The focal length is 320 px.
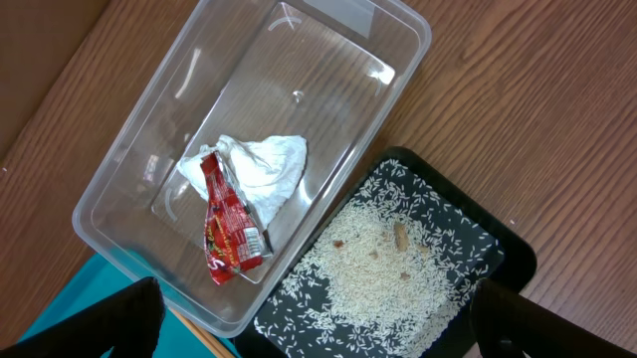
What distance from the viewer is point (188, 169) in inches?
13.93

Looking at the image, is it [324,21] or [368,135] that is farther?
[324,21]

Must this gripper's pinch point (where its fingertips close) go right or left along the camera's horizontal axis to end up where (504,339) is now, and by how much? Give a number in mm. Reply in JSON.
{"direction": "right", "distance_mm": 48}

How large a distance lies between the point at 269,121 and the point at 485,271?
28.8cm

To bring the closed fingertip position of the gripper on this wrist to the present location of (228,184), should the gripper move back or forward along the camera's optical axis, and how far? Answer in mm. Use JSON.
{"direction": "forward", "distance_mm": 236}

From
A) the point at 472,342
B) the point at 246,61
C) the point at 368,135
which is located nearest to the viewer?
the point at 368,135

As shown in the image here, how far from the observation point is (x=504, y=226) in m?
0.310

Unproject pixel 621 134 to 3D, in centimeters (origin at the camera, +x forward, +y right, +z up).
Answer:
(33.3, 31.8, 4.5)

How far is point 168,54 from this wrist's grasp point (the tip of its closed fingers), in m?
0.260

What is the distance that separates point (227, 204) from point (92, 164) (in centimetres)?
19.5

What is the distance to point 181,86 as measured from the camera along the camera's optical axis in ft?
1.017

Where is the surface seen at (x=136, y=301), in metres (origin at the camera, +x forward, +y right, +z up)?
(0.082, -0.046, -0.032)

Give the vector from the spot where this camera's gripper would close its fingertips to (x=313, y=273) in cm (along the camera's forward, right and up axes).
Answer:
(26.6, -0.3, -7.3)

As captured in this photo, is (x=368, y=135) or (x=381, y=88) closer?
(x=368, y=135)

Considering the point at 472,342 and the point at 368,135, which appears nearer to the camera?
the point at 368,135

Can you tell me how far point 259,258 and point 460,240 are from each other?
0.716 ft

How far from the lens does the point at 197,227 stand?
37.7 cm

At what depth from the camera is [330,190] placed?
27.7 cm

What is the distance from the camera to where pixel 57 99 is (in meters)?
0.396

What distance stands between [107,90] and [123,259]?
22.0cm

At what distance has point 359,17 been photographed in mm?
305

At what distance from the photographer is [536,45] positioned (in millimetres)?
342

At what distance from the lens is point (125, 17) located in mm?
387

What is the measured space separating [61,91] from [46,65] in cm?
3.4

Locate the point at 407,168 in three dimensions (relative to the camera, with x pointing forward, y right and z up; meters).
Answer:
(0.352, 0.100, 0.010)

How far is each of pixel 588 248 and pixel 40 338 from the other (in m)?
0.439

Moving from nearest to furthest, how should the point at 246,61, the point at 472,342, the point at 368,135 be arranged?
the point at 368,135
the point at 472,342
the point at 246,61
